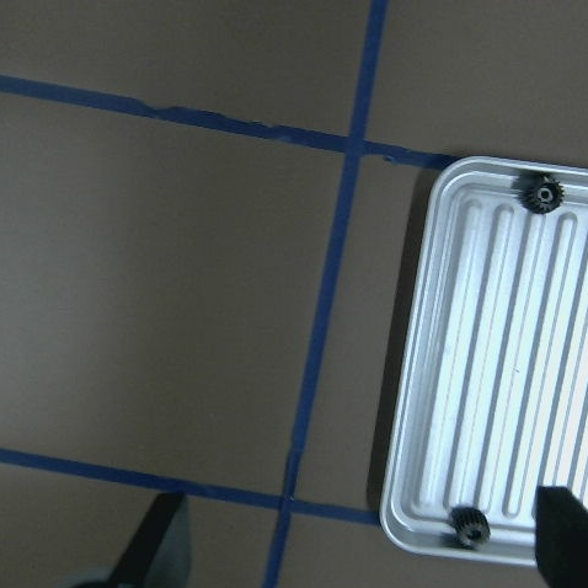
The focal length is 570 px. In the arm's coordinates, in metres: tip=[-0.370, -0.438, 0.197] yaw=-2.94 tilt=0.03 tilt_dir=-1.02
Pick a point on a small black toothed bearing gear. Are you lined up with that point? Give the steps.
Small black toothed bearing gear: pixel (541, 197)
Going straight down, the gripper lands at: (338, 356)
Error right in the image ≈ 0.124 m
Error up in the image ≈ 0.099 m
Image right, in the arm's axes = (cos(yaw), sin(yaw)) = (cos(-2.94), sin(-2.94)) = (-0.980, -0.200)
Image up, in the arm's axes = (-sin(yaw), cos(yaw)) = (0.200, -0.980)
Move = error right × image right + error up × image up = 0.124 × (-0.980, -0.200) + 0.099 × (0.200, -0.980) = (-0.102, -0.122) m
Goal = tip + move = (-0.370, -0.438) + (-0.102, -0.122) = (-0.472, -0.560) m
Distance to move = √((-0.102)² + (-0.122)²) = 0.159 m
Lined up (within 0.02 m)? 0.159 ≥ 0.02, so no
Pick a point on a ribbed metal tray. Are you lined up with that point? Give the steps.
Ribbed metal tray: pixel (552, 369)
Going straight down, the gripper lands at: (338, 356)
Error right in the image ≈ 0.139 m
Error up in the image ≈ -0.010 m
Image right, in the arm's axes = (cos(yaw), sin(yaw)) = (cos(-2.94), sin(-2.94)) = (-0.980, -0.200)
Image up, in the arm's axes = (-sin(yaw), cos(yaw)) = (0.200, -0.980)
Move = error right × image right + error up × image up = 0.139 × (-0.980, -0.200) + (-0.010) × (0.200, -0.980) = (-0.138, -0.018) m
Goal = tip + move = (-0.370, -0.438) + (-0.138, -0.018) = (-0.508, -0.456) m
Distance to move = √((-0.138)² + (-0.018)²) = 0.139 m
Lined up (within 0.02 m)? 0.139 ≥ 0.02, so no
